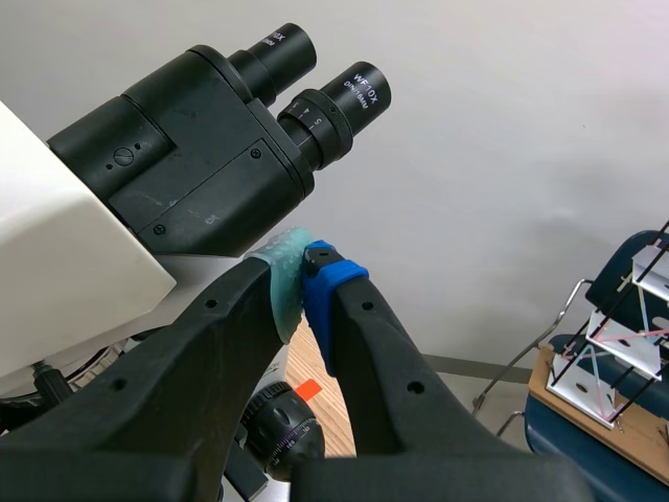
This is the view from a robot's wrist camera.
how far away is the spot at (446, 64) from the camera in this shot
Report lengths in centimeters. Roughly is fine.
94 centimeters
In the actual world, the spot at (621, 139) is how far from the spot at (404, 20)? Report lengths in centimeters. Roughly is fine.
66 centimeters
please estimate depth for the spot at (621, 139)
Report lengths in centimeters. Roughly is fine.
106 centimeters
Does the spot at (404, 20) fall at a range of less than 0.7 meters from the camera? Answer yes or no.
no
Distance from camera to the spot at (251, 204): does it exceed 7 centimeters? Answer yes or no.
yes
